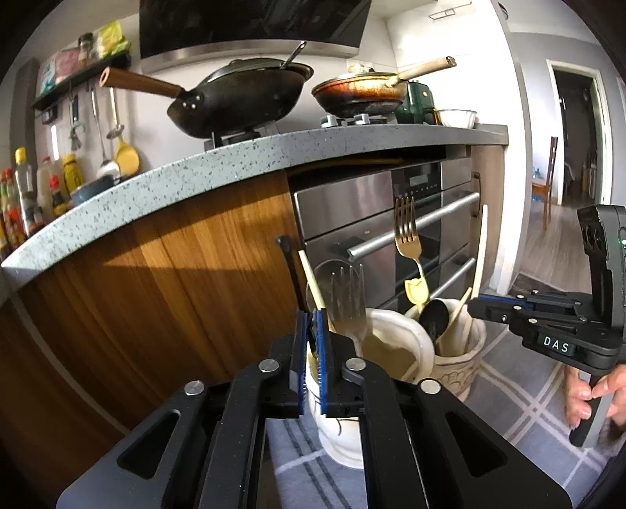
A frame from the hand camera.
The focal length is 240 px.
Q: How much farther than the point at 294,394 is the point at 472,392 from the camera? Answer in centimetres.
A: 14.6 centimetres.
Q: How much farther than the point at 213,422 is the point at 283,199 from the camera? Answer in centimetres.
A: 26.7 centimetres.
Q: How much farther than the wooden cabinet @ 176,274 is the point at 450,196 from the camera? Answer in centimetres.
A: 27.4 centimetres.
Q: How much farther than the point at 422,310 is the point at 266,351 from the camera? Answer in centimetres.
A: 20.0 centimetres.
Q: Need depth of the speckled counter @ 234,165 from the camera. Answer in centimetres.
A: 25.1 centimetres.
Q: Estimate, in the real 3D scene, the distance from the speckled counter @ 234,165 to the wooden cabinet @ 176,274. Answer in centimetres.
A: 15.8 centimetres.
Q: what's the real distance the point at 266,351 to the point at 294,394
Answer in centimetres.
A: 35.5 centimetres.
